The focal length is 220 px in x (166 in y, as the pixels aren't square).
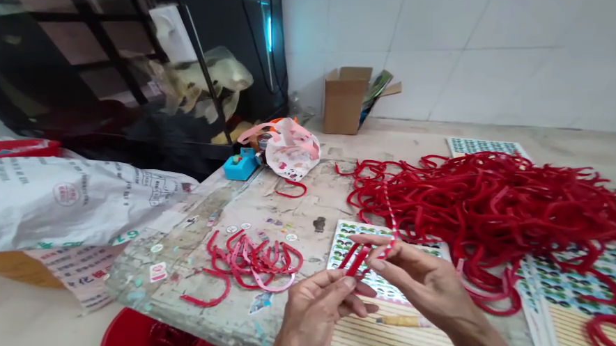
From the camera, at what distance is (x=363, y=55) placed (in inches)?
39.27

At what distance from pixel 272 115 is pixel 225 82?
36.9 centimetres

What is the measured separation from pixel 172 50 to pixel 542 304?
3.162 ft

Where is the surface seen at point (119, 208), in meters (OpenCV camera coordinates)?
(-0.668, 0.165, 0.699)

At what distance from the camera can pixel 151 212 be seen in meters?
0.78

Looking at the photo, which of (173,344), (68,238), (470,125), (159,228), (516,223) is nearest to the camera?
(516,223)

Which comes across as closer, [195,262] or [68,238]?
[195,262]

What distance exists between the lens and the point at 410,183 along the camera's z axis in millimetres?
521

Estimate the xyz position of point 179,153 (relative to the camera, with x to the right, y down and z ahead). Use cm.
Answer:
(-60.2, -11.9, 99.4)

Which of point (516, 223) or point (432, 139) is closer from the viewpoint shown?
point (516, 223)

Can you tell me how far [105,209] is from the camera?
2.193 ft

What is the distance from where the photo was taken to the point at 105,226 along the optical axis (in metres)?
0.66

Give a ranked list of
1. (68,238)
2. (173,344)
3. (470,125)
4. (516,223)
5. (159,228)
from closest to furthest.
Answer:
1. (516,223)
2. (159,228)
3. (68,238)
4. (173,344)
5. (470,125)

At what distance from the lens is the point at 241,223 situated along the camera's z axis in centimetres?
51.3

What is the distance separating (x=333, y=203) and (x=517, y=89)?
0.95 metres

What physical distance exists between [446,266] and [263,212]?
0.42 meters

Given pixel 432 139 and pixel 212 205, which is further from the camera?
pixel 432 139

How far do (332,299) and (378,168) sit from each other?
59.7 centimetres

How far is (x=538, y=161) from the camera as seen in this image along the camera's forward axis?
2.600ft

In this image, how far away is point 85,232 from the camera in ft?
1.99

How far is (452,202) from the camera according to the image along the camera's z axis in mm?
488

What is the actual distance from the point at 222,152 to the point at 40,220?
66.1 centimetres

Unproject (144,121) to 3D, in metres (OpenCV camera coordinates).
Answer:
(-0.835, -0.348, 1.092)
